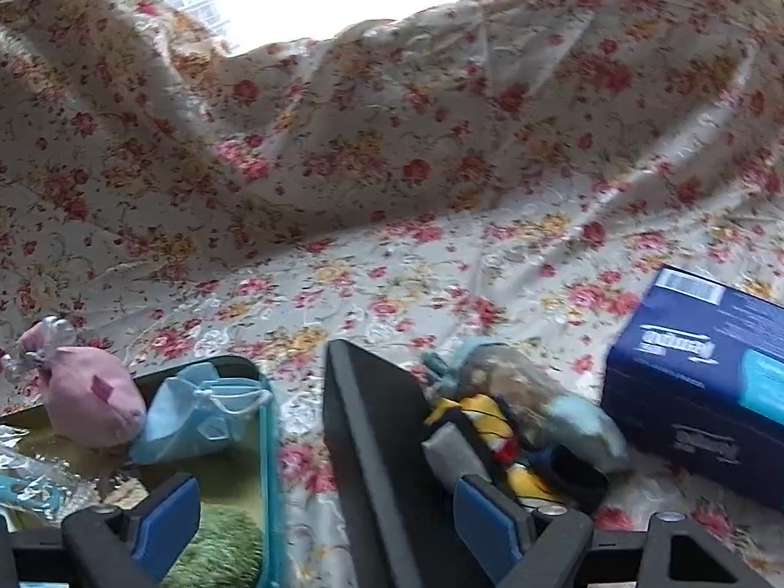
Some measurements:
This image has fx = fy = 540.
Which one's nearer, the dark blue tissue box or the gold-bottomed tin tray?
the dark blue tissue box
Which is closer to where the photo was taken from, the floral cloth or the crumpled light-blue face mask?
the crumpled light-blue face mask
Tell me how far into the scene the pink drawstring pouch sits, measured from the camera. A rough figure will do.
about 12 inches
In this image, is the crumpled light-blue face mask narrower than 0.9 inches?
no
